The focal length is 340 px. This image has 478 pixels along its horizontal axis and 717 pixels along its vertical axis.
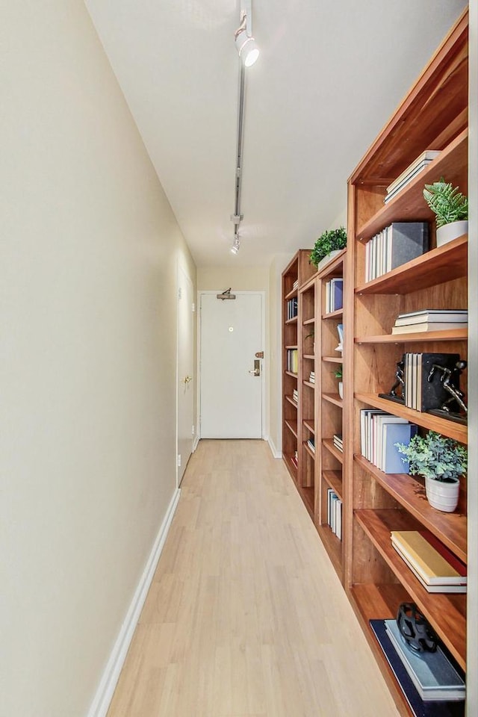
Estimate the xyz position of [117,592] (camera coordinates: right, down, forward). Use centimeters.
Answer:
(-50, 97, 139)

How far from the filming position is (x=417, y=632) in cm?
134

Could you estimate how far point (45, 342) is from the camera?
0.86 metres

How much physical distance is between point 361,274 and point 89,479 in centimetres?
154

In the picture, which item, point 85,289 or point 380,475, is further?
point 380,475

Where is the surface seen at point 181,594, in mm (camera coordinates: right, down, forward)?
(-302, 1234, 1763)

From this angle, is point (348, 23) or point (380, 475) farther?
point (380, 475)

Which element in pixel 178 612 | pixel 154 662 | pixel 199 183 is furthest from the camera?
pixel 199 183

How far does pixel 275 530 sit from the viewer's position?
2377 mm

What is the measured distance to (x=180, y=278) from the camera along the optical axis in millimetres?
3092

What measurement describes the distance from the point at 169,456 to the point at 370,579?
153 cm

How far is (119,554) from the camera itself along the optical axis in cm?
142

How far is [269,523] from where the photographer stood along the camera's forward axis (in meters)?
2.47

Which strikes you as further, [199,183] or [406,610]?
[199,183]

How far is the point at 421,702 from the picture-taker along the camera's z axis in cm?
115

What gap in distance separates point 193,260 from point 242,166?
2205mm

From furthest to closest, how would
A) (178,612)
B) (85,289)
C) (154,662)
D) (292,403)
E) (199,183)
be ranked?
1. (292,403)
2. (199,183)
3. (178,612)
4. (154,662)
5. (85,289)

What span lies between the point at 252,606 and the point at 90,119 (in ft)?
7.19

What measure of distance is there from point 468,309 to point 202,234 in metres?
2.81

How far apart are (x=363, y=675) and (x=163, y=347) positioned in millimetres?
1999

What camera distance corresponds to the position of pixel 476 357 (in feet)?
2.73

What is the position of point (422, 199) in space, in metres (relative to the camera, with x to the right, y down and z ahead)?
(0.71, -0.62, 1.31)

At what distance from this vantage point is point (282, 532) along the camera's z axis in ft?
7.75
